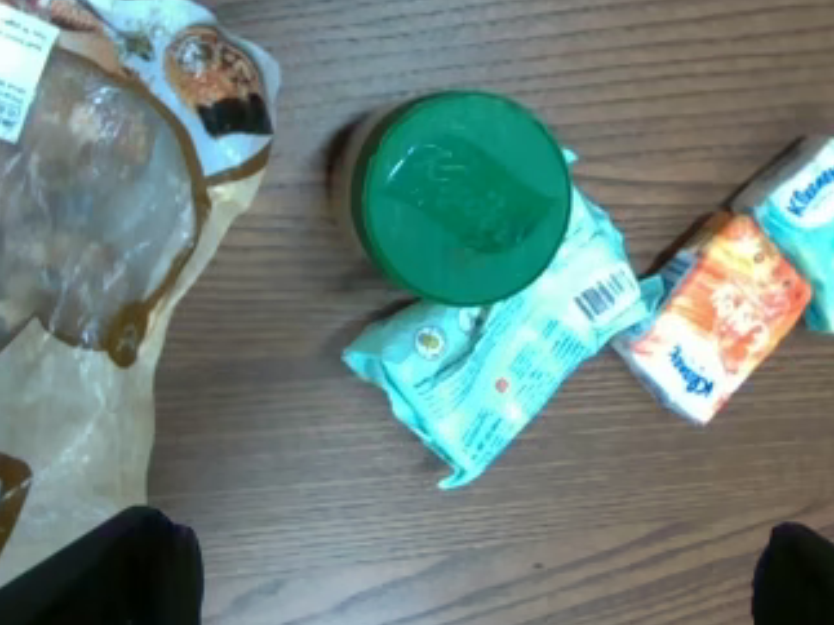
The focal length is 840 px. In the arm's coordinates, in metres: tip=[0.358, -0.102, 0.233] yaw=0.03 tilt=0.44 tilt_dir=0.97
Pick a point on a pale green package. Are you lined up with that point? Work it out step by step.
Pale green package: at (468, 365)
Going straight down, the gripper lands at: (300, 282)
Offset right in the image ≈ 0.058 m
Offset up in the image ≈ -0.028 m
Image right, in the arm's axes = (cos(yaw), sin(yaw)) = (cos(0.03), sin(0.03)) = (1.000, 0.030)
Image up, in the arm's axes = (-sin(yaw), cos(yaw)) = (-0.030, 1.000)
Move = offset right × image right + offset up × image up = 0.058 × (1.000, 0.030) + (-0.028) × (-0.030, 1.000) = (0.059, -0.026) m
Target = tip + move = (0.358, -0.102) + (0.059, -0.026) = (0.417, -0.128) m
Distance to move = √(0.059² + (-0.026)²) = 0.064 m
Lined up (within 0.02 m)? 0.064 ≥ 0.02, so no
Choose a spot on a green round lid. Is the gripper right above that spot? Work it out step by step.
Green round lid: at (460, 189)
Going straight down, the gripper lands at: (300, 282)
Offset right in the image ≈ 0.041 m
Offset up in the image ≈ 0.038 m
Image right, in the arm's axes = (cos(yaw), sin(yaw)) = (cos(0.03), sin(0.03)) = (1.000, 0.030)
Image up, in the arm's axes = (-sin(yaw), cos(yaw)) = (-0.030, 1.000)
Move = offset right × image right + offset up × image up = 0.041 × (1.000, 0.030) + 0.038 × (-0.030, 1.000) = (0.040, 0.039) m
Target = tip + move = (0.358, -0.102) + (0.040, 0.039) = (0.398, -0.063) m
Distance to move = √(0.040² + 0.039²) = 0.056 m
Lined up (within 0.02 m)? 0.056 ≥ 0.02, so no
